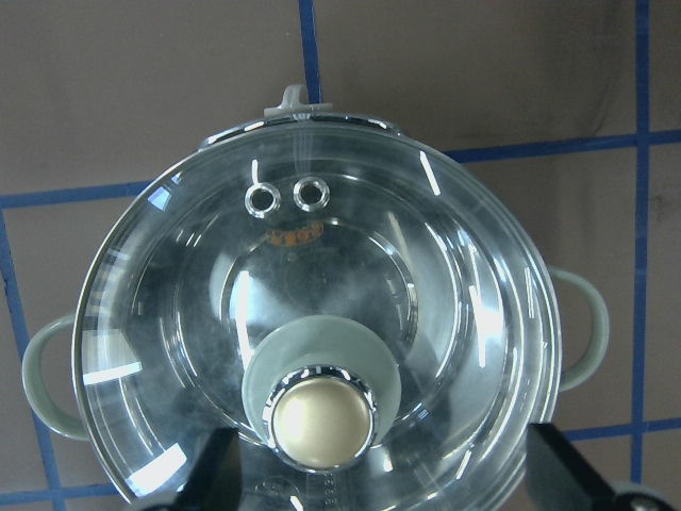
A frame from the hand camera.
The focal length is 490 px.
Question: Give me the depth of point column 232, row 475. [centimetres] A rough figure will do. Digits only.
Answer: 13

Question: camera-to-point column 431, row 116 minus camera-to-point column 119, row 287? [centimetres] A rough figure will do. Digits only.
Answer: 12

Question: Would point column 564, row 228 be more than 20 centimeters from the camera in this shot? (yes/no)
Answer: yes

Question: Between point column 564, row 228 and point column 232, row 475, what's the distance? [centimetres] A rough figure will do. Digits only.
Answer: 33

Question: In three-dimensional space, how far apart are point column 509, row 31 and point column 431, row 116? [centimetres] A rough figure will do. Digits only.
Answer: 8

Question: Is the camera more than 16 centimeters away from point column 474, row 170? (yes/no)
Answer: yes

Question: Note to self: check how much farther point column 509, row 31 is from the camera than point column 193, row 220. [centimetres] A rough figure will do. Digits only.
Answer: 11

